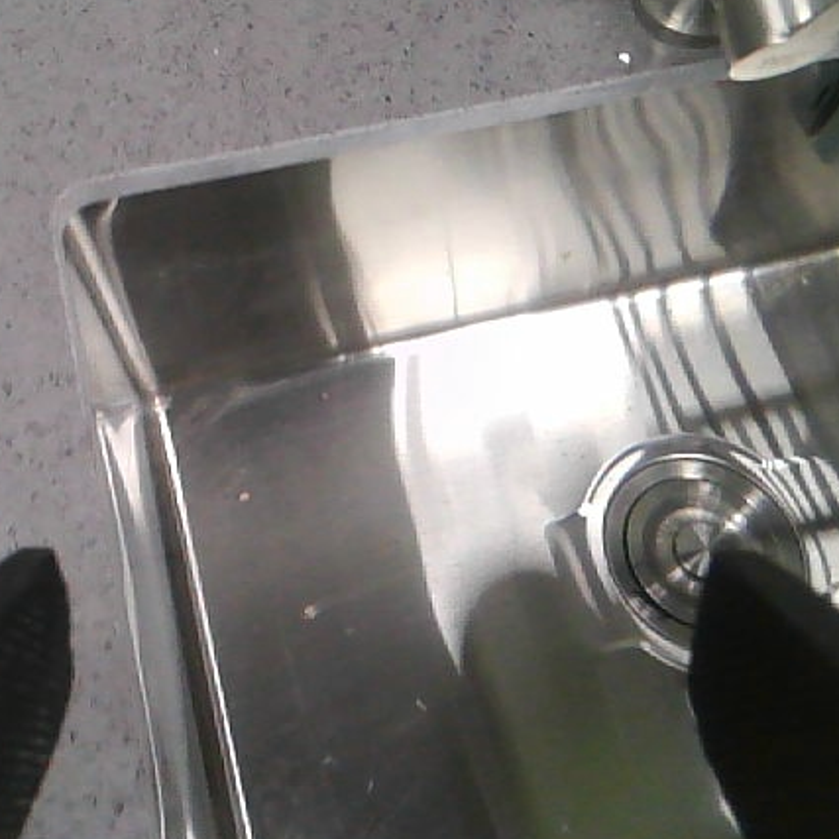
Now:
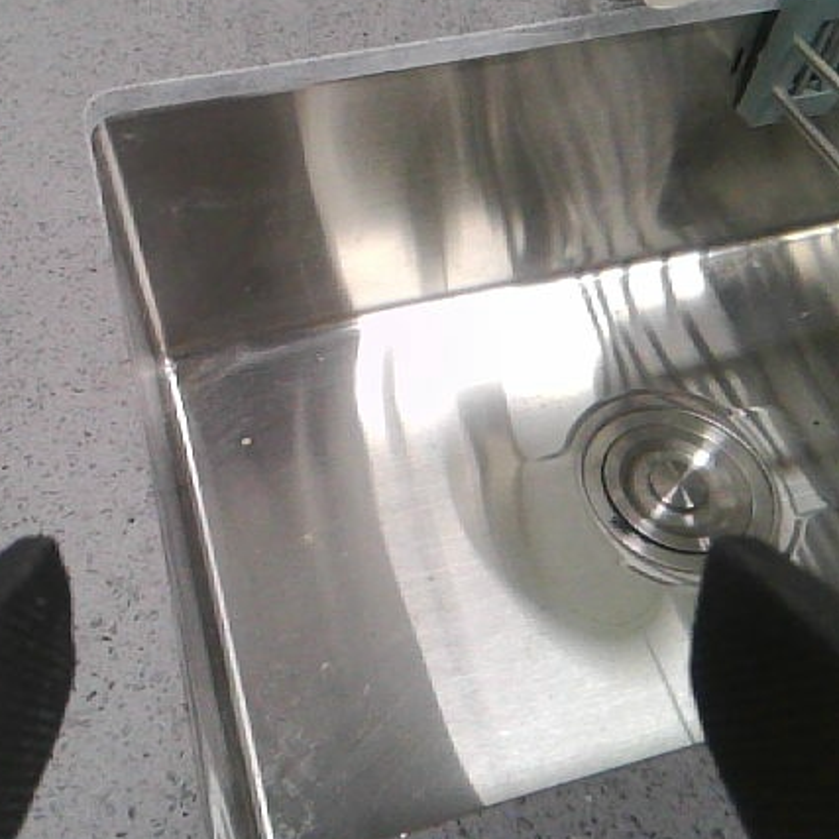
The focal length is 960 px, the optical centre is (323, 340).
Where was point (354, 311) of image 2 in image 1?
[364, 342]
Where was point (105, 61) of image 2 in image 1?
[76, 135]
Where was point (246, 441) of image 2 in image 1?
[244, 496]
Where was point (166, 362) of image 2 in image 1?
[155, 401]
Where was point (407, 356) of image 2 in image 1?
[420, 394]
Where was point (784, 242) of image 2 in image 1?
[838, 257]
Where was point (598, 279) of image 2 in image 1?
[633, 302]
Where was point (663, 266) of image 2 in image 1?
[704, 285]
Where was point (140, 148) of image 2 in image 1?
[121, 224]
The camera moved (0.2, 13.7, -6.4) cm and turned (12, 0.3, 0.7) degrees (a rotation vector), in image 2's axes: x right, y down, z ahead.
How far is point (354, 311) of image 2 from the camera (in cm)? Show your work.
Same point in image 1: (364, 342)
Lens distortion: small
With the camera's turn undone = (364, 342) rotated by (-12, -0.3, -0.7) degrees = (361, 546)
Parallax in y = 546 - 311 = 235 px
Pixels from centre = 546 - 340 = 206 px
Depth = (focal length * move down - pixels from centre * move ahead) / parallax = (960 * 13.7 - 206 * (-6.4)) / 235 = (13152 - (-1318.4)) / 235 = 14470.4 / 235 = 61.6 cm
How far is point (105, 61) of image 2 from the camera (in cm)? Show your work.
Same point in image 1: (76, 135)
Lens distortion: small
With the camera's turn undone = (76, 135) rotated by (-12, -0.3, -0.7) degrees = (75, 342)
Parallax in y = 342 - 61 = 281 px
Pixels from centre = 342 - 340 = 2 px
Depth = (focal length * move down - pixels from centre * move ahead) / parallax = (960 * 13.7 - 2 * (-6.4)) / 281 = (13152 - (-12.8)) / 281 = 13164.8 / 281 = 46.8 cm
